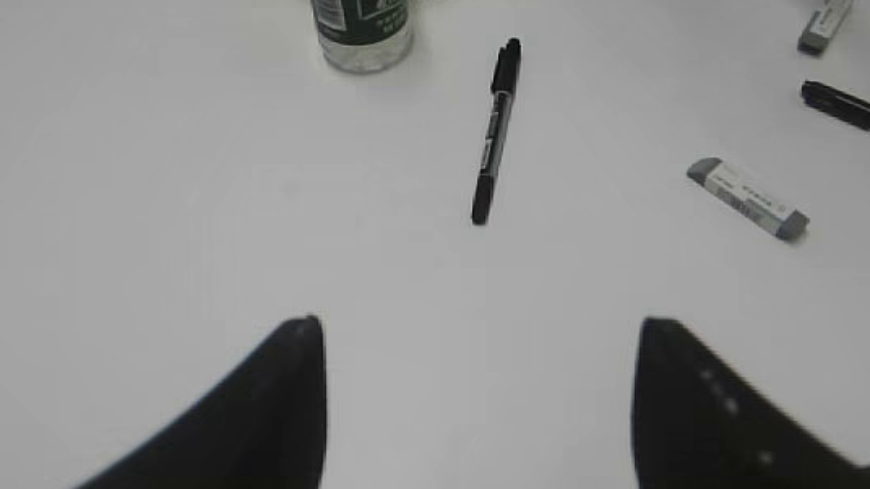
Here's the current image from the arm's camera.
- Work out how far left or right the eraser seen at (727, 182) is from the claw. A rough figure will do. Tell me briefly.
- That's 5 in to the right.
- Depth reading at the eraser seen at (727, 182)? A rough figure will do. Tell me briefly.
- 17 in from the camera.
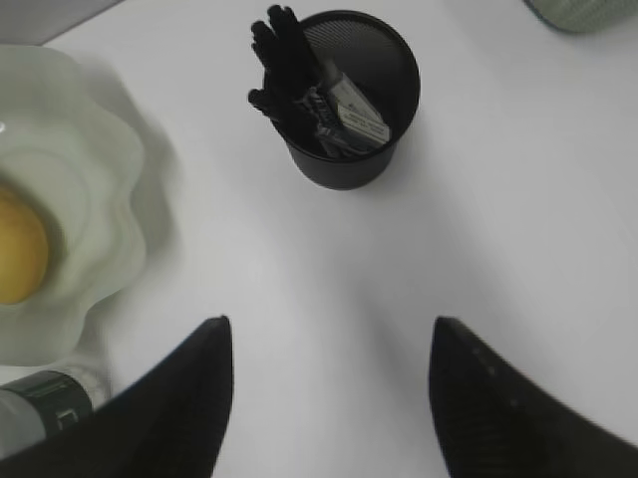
- Work out how far left or right the bottle seen at (45, 402) is from the claw. A rough figure will do. Tell me briefly.
- That's 6 in to the left.
- Depth reading at the bottle seen at (45, 402)? A rough figure will do. Tell me briefly.
- 11 in from the camera.
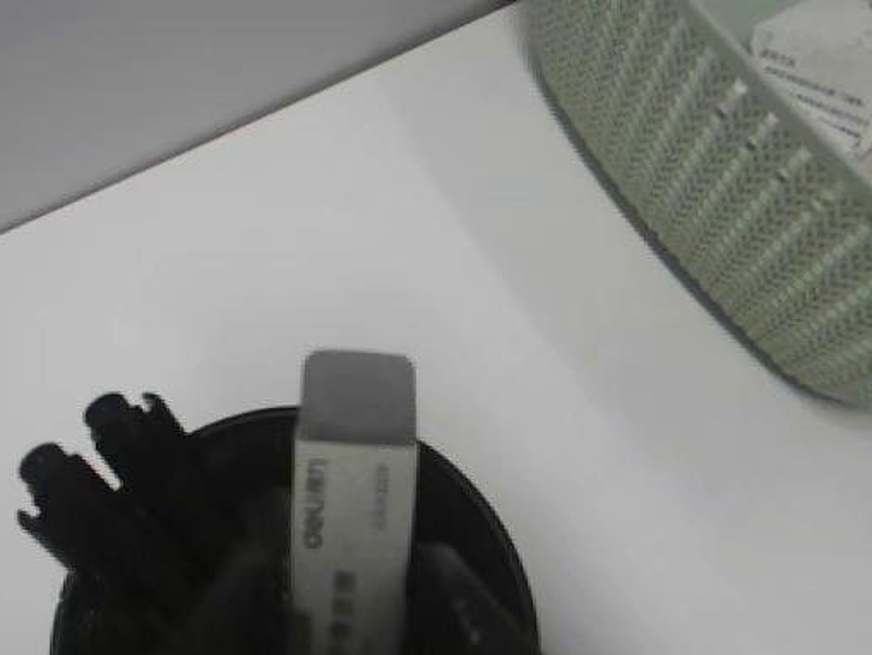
- Work out how far left or right the basket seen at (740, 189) is from the claw. A rough figure will do. Tell me briefly.
- That's 4 in to the right.
- Depth reading at the basket? A rough figure will do. Tell me briefly.
- 9 in from the camera.
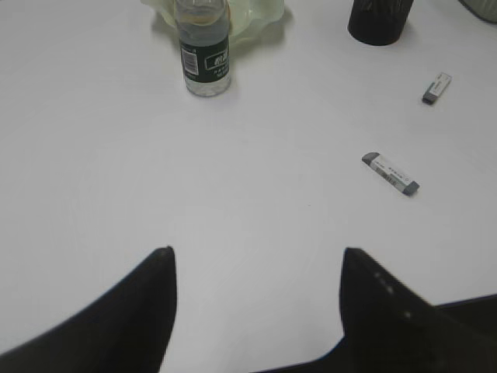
- Work out how far left or right the bottle is from the claw. A rough figure will do. Tell me briefly.
- That's 2 in to the left.
- Depth reading at the bottle? A rough figure will do. Tell me briefly.
- 16 in from the camera.
